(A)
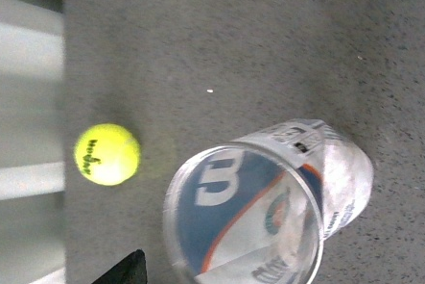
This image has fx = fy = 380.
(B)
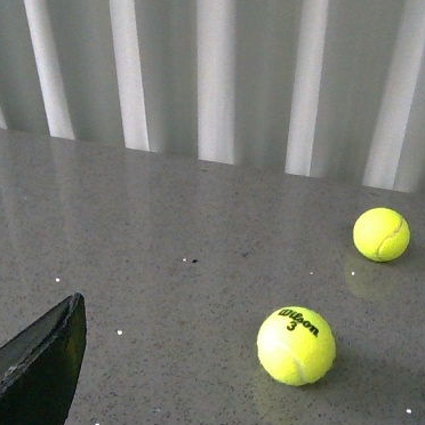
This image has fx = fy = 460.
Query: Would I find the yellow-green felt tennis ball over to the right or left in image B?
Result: Right
